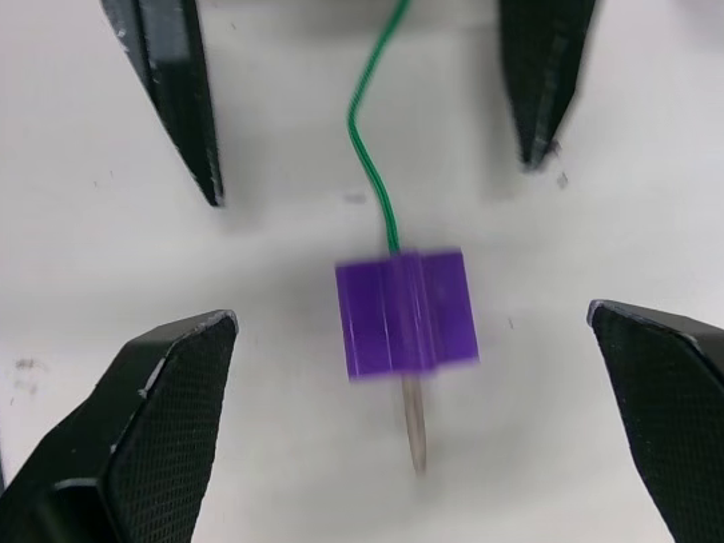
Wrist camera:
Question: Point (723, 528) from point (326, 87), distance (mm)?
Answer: Best guess: 131 millimeters.

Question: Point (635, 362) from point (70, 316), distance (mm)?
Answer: Best guess: 128 millimeters.

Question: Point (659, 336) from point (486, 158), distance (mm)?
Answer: Best guess: 86 millimeters.

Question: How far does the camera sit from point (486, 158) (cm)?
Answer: Approximately 15.2 centimeters.

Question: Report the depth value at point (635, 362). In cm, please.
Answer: Somewhere near 8.6 centimeters.

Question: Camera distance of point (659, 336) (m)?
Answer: It's 0.079 meters away.

